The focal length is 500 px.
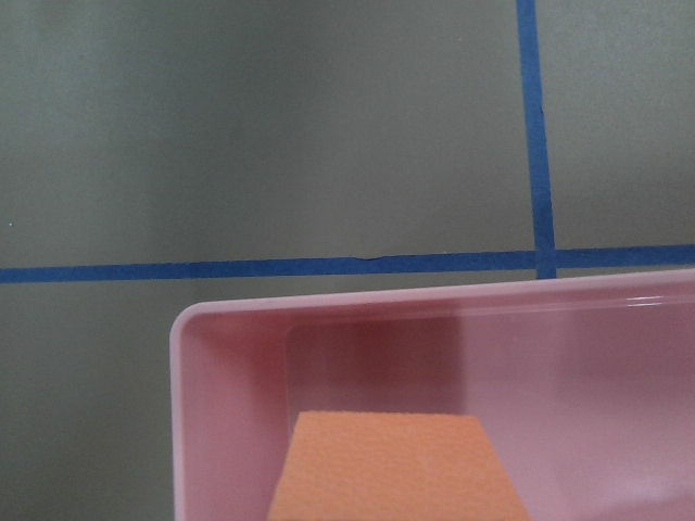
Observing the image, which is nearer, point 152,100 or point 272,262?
point 272,262

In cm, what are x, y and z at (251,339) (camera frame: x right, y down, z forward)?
(-4.8, 4.0, 25.0)

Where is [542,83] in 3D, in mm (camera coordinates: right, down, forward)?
(107, -97, 275)

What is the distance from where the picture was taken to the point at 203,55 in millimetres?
323

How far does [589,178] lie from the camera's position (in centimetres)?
26.5

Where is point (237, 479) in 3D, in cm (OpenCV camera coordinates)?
(-5.0, 10.0, 22.7)

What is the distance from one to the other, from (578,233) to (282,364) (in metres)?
0.176

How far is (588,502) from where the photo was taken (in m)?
0.247

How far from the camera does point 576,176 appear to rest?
0.266 m

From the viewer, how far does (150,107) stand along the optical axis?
328 mm

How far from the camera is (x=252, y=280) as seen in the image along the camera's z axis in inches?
11.86

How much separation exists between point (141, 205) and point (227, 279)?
0.078 meters

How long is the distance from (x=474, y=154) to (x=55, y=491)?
0.330m

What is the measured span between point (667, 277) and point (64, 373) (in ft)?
1.103

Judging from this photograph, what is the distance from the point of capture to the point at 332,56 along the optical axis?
0.995 feet

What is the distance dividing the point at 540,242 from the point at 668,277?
0.111 meters

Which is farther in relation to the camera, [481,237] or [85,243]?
[85,243]

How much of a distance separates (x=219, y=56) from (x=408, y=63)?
12.2 centimetres

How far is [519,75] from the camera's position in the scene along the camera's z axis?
27.8 cm

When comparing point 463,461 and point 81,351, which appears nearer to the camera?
point 463,461

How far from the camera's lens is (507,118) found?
0.909 ft

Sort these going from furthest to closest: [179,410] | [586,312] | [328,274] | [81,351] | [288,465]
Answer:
1. [81,351]
2. [328,274]
3. [586,312]
4. [179,410]
5. [288,465]

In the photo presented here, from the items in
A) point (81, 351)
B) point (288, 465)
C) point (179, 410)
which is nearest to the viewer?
point (288, 465)
